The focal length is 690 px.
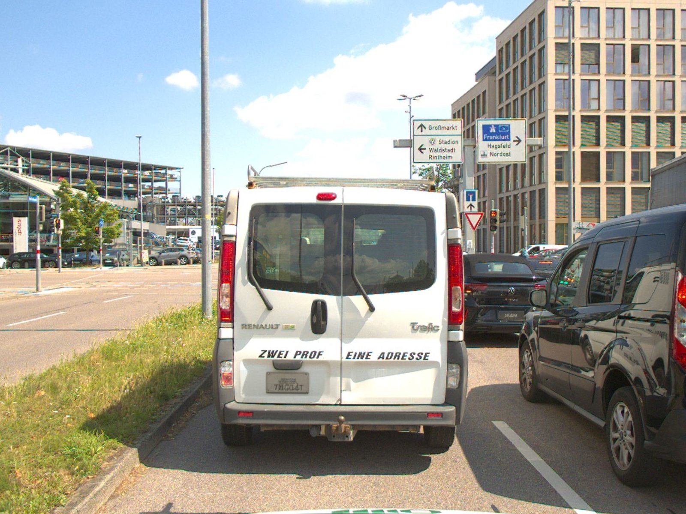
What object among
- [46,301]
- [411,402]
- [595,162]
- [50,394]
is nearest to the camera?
[411,402]

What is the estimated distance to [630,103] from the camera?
233 feet

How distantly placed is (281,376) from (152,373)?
298 cm

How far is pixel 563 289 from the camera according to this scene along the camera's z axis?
21.6 feet

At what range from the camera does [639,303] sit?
15.5 feet

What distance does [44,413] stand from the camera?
19.4 ft

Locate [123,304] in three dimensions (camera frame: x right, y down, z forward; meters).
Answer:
(-6.41, 1.32, 20.32)

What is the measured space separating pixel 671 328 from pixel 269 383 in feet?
8.60

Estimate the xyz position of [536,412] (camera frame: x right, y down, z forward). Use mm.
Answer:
(1915, 1467, 6849)

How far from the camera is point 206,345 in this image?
9.51 metres

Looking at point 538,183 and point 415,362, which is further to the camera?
point 538,183

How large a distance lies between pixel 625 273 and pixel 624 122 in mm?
72489

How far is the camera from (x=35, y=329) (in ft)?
46.8

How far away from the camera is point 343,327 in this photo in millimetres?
4865

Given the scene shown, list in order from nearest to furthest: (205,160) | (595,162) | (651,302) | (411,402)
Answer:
(651,302) → (411,402) → (205,160) → (595,162)

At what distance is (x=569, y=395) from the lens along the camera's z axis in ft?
20.2

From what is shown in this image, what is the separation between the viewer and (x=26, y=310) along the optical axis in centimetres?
1868

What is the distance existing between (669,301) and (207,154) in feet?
31.9

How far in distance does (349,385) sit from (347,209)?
118 centimetres

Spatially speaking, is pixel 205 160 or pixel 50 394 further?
pixel 205 160

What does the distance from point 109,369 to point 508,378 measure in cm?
476

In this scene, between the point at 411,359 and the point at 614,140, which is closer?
the point at 411,359

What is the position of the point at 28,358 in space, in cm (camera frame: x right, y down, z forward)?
(-460, 141, 1018)
